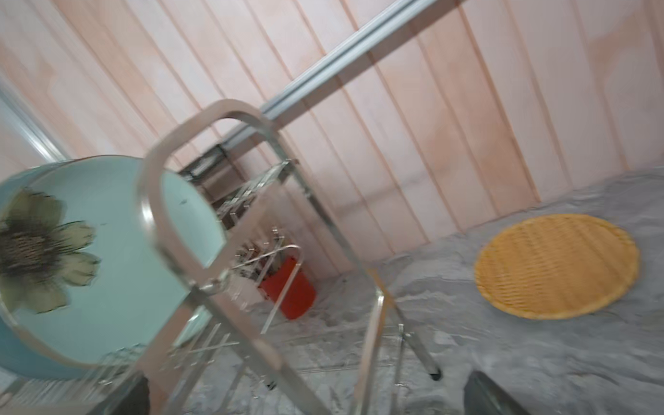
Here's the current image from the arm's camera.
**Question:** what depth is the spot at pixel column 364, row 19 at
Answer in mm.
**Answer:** 525

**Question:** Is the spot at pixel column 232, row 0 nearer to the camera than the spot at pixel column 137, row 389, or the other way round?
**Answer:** spot at pixel column 137, row 389

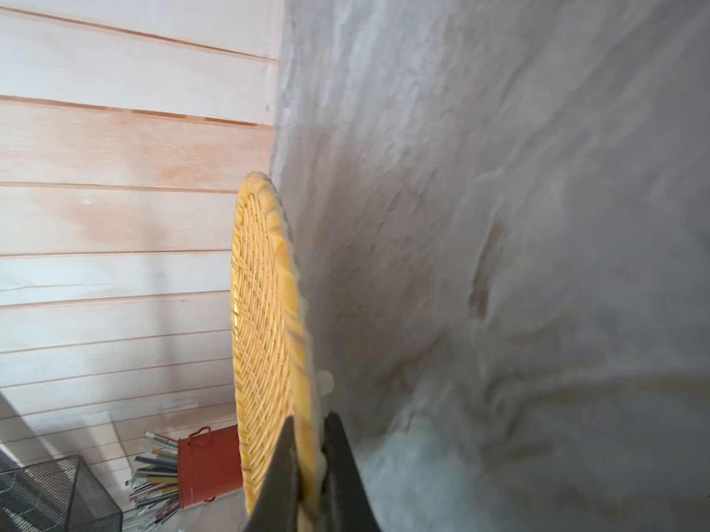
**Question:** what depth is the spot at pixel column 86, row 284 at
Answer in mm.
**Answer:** 296

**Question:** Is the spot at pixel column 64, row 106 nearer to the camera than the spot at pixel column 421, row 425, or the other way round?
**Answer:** spot at pixel column 421, row 425

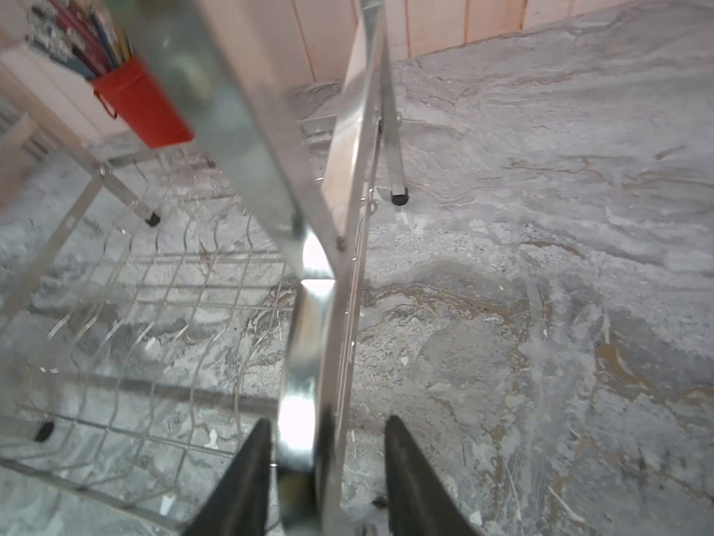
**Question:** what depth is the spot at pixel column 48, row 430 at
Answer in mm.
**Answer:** 249

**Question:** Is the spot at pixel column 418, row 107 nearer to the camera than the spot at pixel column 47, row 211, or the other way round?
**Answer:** spot at pixel column 418, row 107

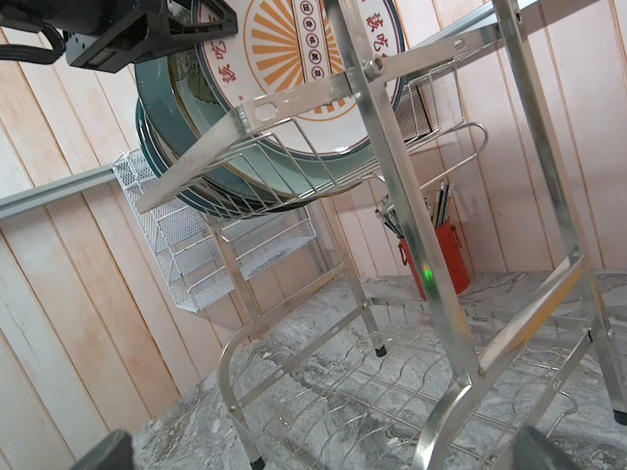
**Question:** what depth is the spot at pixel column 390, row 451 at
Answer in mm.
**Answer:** 415

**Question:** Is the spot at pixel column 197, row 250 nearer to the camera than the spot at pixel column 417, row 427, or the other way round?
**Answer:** spot at pixel column 417, row 427

